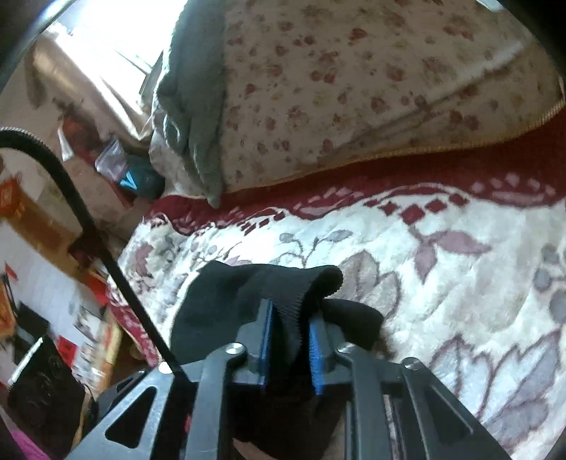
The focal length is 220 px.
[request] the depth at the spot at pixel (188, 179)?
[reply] ~26.4 in.
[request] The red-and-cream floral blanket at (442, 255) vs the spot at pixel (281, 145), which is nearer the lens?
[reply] The red-and-cream floral blanket at (442, 255).
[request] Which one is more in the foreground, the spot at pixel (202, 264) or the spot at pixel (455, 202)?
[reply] The spot at pixel (455, 202).
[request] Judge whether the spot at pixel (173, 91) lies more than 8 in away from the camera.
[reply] Yes.
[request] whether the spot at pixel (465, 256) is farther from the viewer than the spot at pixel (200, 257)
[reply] No.
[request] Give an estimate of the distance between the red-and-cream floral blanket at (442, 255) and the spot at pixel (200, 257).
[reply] ~16.6 in.
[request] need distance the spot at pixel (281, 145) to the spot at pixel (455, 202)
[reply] ~12.9 in.
